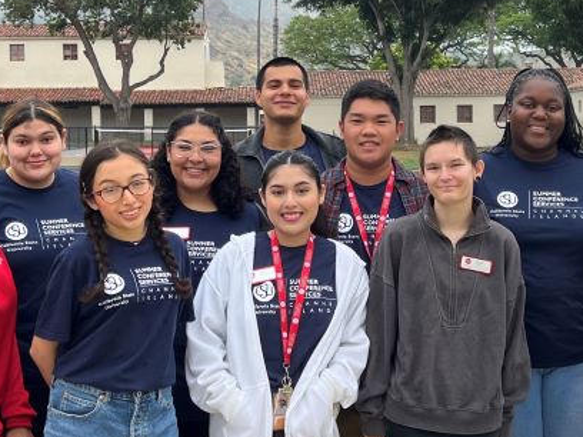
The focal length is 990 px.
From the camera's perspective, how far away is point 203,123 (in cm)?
365

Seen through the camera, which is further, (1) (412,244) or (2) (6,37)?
(2) (6,37)

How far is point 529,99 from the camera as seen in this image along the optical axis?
3.60 metres

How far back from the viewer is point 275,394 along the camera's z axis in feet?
10.7

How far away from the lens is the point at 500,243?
328 cm

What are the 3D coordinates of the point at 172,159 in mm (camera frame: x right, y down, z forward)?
(-432, -218, 3590)

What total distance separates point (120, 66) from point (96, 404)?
4786cm

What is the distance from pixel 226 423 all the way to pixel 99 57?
4821 cm

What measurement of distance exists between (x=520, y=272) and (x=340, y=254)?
63 centimetres

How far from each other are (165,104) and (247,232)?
46262 mm

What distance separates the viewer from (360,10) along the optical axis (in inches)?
1578

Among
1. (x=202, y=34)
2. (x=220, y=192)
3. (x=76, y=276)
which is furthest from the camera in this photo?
(x=202, y=34)

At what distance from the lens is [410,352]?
323 centimetres

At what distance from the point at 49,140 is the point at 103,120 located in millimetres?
45822

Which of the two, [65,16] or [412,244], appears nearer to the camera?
[412,244]

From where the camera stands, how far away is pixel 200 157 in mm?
3569

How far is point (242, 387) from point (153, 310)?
387 mm

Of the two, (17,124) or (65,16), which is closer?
(17,124)

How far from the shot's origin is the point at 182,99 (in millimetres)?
48531

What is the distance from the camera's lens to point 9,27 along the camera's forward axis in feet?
168

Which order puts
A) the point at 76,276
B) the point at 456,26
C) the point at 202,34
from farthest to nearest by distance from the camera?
the point at 202,34
the point at 456,26
the point at 76,276

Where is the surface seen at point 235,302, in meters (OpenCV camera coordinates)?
(-0.18, 0.27, 3.28)

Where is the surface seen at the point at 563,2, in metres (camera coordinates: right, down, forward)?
(10.18, -8.10, 36.12)
